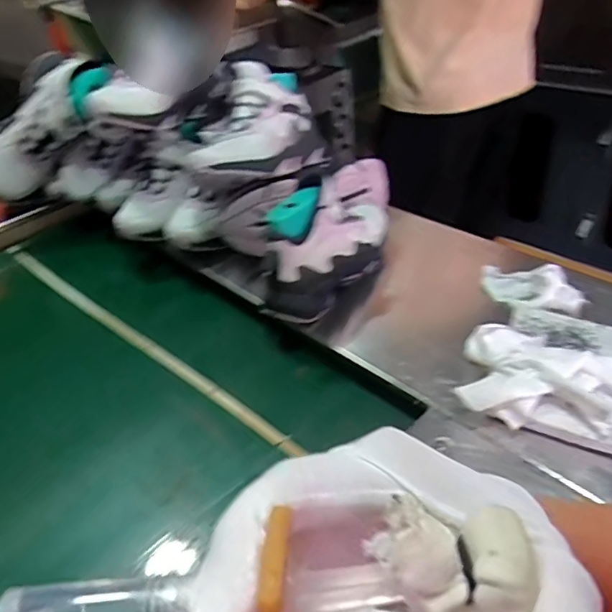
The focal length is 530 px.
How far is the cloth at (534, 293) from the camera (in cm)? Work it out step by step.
Opposite edges: (481, 281), (583, 295)
Physical span ≈ 12.1 cm
Span in the image = √((583 − 481)² + (295 − 281)²) = 103 px
Depth = focal length × physical span ÷ span in the image = 530 × 12.1 ÷ 103 = 62.3 cm
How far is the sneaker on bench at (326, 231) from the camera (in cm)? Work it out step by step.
Opposite edges: (309, 174), (309, 324)
Physical span ≈ 19.0 cm
Span in the image = 324 − 174 = 150 px
Depth = focal length × physical span ÷ span in the image = 530 × 19.0 ÷ 150 = 67.1 cm
